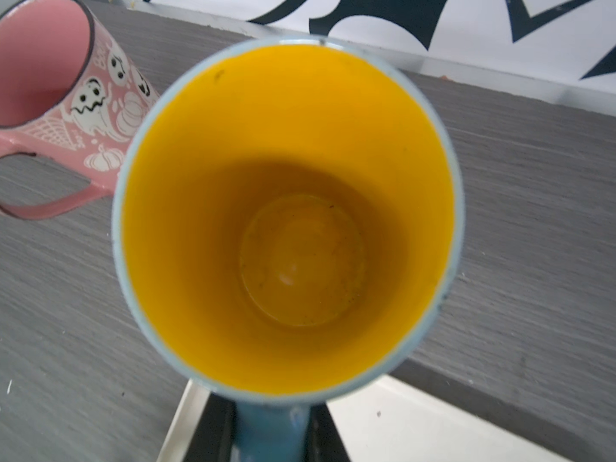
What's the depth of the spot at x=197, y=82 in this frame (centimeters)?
7.4 cm
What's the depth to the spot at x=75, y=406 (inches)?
8.7 in
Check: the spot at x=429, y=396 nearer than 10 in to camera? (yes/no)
yes
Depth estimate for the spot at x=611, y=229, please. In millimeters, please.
224 mm
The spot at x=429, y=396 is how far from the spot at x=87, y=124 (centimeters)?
27.1 cm
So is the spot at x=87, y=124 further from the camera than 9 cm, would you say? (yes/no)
yes
